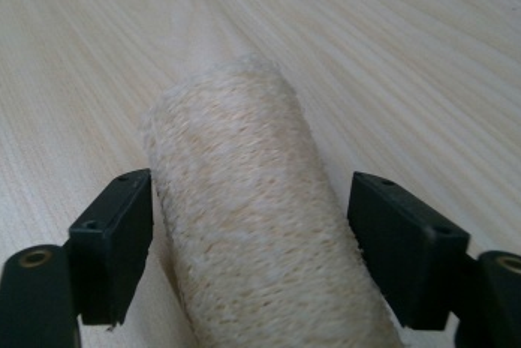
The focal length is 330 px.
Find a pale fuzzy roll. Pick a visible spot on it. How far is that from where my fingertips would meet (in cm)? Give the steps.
Where the fingertips would meet: at (243, 186), depth ≈ 11.2 cm
Pale fuzzy roll: at (279, 291), depth ≈ 7.8 cm
Ahead = object depth − fingertip depth = 7.8 − 11.2 = -3.4 cm
Right of the fingertips ≈ 0.6 cm
Down from the fingertips ≈ 2.3 cm
Distance = √(ahead² + right² + down²) = √((-3.4)² + 0.6² + 2.3²) = 4.1 cm
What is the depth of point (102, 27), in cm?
15.8
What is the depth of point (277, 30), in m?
0.16
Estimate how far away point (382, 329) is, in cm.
6.5
